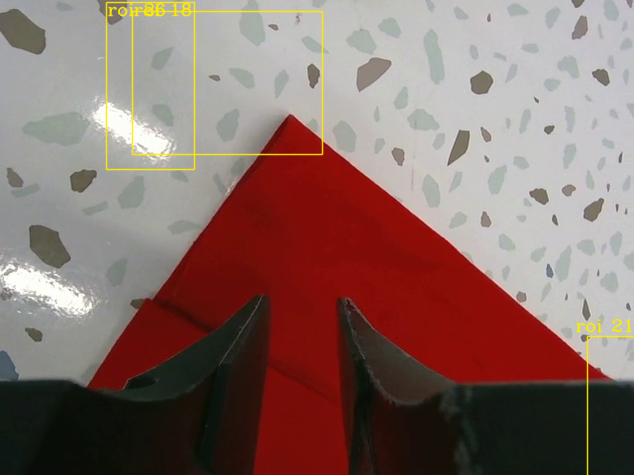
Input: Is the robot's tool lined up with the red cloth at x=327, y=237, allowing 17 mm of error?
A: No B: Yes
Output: A
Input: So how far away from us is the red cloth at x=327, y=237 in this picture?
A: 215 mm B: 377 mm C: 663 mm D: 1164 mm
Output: A
